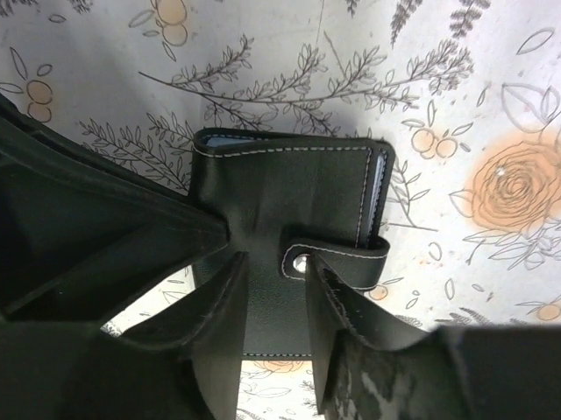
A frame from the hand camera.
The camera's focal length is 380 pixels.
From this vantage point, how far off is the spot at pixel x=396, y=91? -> about 14.3 centimeters
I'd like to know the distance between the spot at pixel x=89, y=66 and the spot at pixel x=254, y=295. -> about 11.1 centimeters
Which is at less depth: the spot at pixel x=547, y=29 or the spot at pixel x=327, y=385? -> the spot at pixel x=327, y=385
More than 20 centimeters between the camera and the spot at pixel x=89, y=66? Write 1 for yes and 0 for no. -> 0
